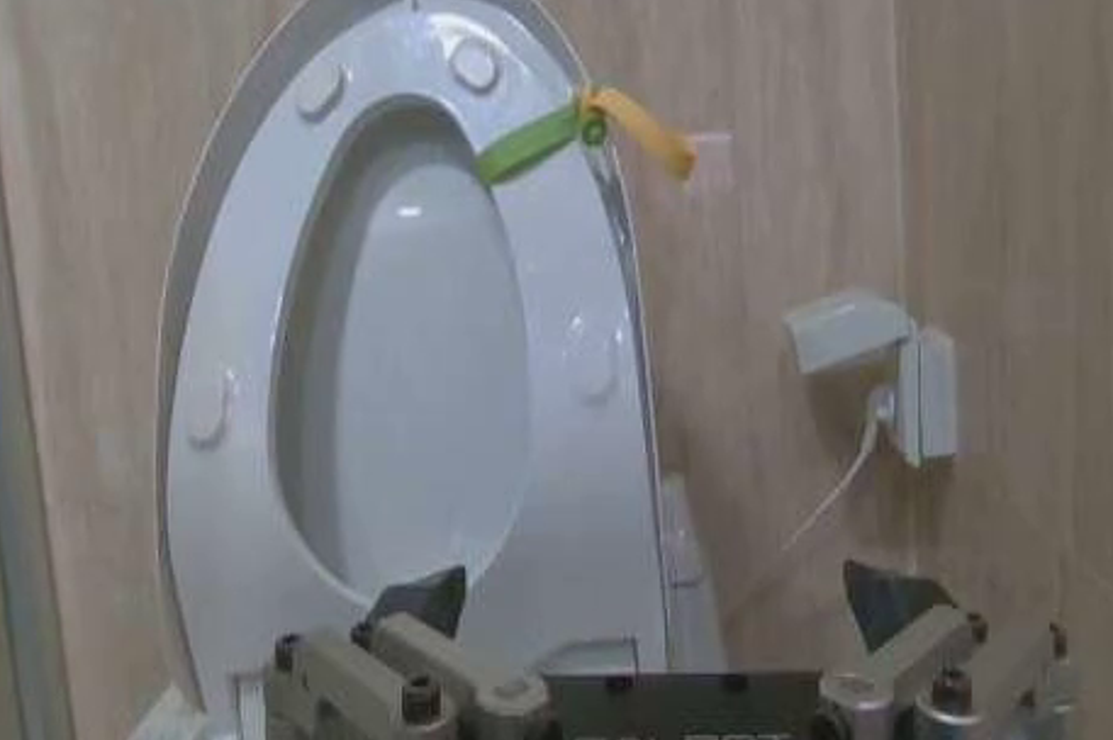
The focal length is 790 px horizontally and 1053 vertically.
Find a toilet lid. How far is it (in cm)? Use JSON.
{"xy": [403, 383], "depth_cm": 65.1}
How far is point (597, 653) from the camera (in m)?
0.59
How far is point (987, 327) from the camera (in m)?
0.70
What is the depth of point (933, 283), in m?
0.83
